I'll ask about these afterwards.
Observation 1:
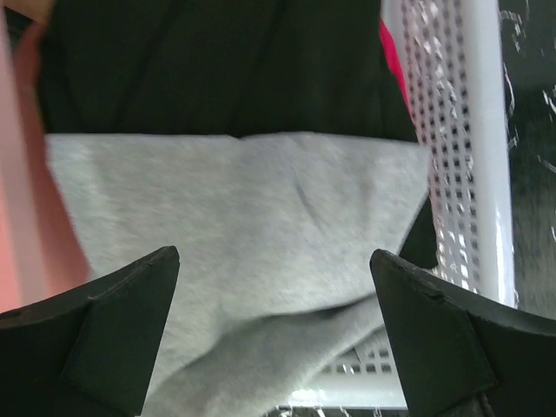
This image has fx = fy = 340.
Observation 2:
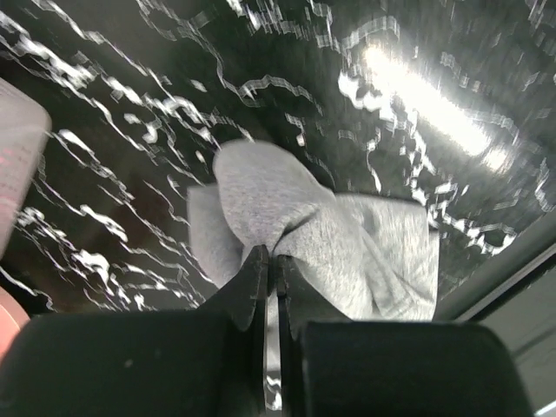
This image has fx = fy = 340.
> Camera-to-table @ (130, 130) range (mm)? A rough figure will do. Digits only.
299
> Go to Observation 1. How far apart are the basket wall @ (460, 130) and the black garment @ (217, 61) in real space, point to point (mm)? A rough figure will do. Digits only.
152
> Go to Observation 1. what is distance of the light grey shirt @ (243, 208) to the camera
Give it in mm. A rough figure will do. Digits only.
212
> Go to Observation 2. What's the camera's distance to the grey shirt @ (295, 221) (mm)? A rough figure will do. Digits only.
136
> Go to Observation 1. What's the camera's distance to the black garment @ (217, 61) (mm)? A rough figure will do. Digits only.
199
